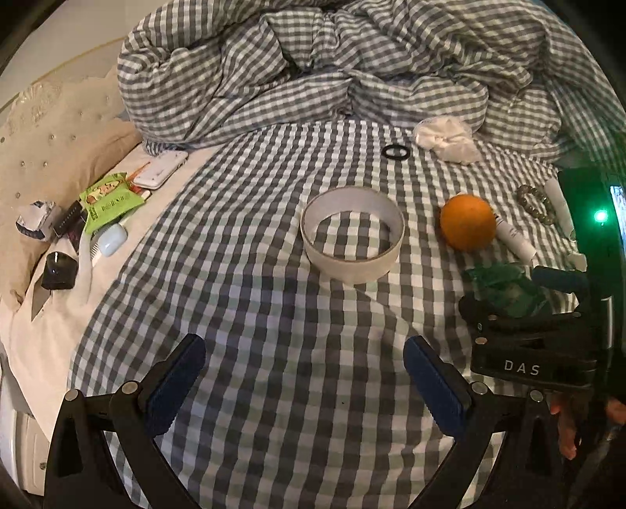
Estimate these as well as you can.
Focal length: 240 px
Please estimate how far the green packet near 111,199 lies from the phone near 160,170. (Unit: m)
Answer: I'd say 0.107 m.
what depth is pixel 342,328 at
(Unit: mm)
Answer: Around 158 mm.
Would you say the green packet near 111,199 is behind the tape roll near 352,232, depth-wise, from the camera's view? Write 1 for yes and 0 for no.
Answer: 1
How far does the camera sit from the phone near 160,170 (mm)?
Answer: The depth is 338 mm.
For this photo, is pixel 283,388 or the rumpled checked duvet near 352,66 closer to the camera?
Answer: Pixel 283,388, it seems.
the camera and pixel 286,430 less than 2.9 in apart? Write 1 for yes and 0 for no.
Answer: 0
